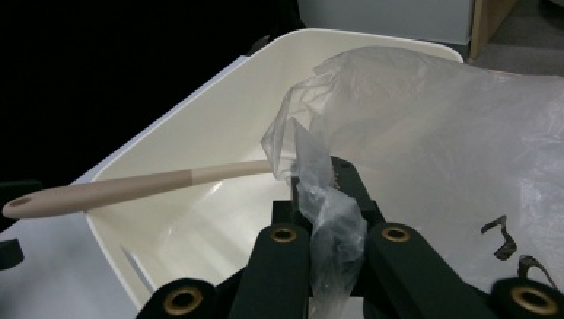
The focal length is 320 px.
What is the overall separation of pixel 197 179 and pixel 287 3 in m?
1.416

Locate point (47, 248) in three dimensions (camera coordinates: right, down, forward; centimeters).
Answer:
(-26.9, 10.2, 36.8)

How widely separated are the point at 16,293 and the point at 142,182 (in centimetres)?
22.5

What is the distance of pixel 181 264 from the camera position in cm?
29.3

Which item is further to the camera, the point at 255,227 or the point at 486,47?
the point at 486,47

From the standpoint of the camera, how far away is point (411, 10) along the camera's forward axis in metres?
1.357

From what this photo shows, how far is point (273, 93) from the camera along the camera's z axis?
36.8 cm

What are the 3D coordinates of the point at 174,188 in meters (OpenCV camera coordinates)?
(-0.086, 0.023, 0.256)

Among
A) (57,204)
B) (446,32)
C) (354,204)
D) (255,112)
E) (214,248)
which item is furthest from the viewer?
(446,32)

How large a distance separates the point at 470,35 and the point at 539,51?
0.277 metres

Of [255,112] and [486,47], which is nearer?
[255,112]

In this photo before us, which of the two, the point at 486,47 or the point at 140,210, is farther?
the point at 486,47

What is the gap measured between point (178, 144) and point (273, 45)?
0.145 m

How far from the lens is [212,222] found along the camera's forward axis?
317 mm

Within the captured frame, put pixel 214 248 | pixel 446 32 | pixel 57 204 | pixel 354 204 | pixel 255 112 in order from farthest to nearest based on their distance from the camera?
1. pixel 446 32
2. pixel 255 112
3. pixel 214 248
4. pixel 57 204
5. pixel 354 204

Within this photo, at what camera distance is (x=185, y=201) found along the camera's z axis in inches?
13.06

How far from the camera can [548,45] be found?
125.7cm

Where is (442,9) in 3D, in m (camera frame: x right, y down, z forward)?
(0.660, -0.618, 1.274)

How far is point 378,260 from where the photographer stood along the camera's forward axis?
2.52 inches

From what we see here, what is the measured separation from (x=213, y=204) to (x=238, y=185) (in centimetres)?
3.2

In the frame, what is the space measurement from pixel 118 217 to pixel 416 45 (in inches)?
11.46

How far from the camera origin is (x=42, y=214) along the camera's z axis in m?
0.224

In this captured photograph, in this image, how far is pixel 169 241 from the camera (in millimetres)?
316
